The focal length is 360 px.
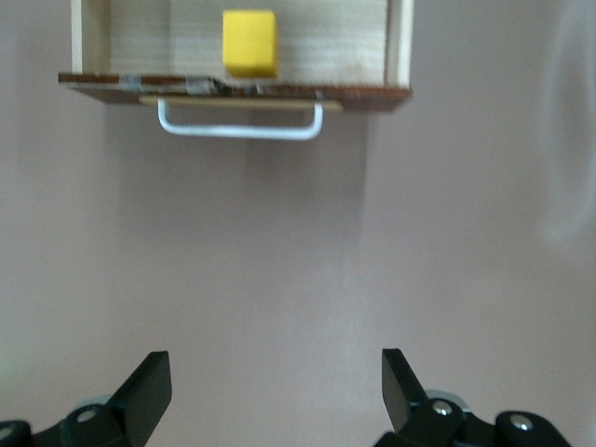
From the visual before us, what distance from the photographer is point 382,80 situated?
0.39 m

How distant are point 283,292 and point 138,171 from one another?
268mm

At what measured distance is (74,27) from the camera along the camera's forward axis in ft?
1.15

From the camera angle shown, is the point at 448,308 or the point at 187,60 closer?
the point at 187,60

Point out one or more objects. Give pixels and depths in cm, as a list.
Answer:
- block [250,42]: 33.6 cm
- handle [240,130]: 35.6 cm
- drawer [327,32]: 38.2 cm

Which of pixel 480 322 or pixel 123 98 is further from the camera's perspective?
pixel 480 322

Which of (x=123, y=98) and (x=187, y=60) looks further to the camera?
(x=187, y=60)

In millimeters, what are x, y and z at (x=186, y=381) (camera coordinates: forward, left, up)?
(518, 164, -226)

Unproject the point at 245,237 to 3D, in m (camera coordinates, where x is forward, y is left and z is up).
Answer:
(0.510, 0.077, -0.017)

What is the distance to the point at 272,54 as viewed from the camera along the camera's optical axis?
337 millimetres

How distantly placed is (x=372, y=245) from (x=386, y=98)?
242 mm

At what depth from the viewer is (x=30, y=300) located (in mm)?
519

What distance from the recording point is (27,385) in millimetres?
523

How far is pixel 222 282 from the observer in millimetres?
512

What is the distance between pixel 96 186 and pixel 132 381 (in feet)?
1.53

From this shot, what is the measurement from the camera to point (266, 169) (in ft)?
1.66

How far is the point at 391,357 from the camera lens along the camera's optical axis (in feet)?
0.46

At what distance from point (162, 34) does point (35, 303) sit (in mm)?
418
